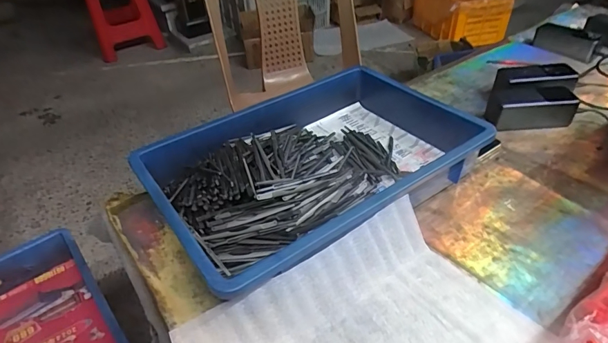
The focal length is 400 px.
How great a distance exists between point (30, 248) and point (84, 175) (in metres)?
0.77

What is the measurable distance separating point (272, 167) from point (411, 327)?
24.8 centimetres

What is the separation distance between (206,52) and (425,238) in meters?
1.71

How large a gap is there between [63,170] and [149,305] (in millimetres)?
1260

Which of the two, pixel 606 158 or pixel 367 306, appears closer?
pixel 367 306

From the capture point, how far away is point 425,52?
5.304ft

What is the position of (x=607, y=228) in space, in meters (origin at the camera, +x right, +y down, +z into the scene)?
(0.378, 0.071, 0.502)

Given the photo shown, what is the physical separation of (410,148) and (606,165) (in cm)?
27.6

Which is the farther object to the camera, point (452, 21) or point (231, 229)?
point (452, 21)

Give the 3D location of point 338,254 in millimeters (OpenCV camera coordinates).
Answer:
(37, 91, 441)

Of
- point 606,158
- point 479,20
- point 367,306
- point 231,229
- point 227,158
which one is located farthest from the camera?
point 479,20

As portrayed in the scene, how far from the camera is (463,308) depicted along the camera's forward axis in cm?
42.4

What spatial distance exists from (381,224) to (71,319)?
22.57 inches

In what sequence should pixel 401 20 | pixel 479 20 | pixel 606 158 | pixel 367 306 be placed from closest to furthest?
pixel 367 306, pixel 606 158, pixel 479 20, pixel 401 20

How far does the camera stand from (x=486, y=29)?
2051 millimetres

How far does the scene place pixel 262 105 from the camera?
62.1cm

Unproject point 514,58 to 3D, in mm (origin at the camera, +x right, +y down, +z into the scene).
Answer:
(450, -241, 862)

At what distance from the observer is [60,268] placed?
2.530ft

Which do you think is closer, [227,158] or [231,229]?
[231,229]

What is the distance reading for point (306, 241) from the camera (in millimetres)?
415

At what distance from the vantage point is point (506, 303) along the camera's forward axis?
0.43 meters

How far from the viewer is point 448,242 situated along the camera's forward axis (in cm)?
49.8

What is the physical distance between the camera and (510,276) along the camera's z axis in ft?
1.49
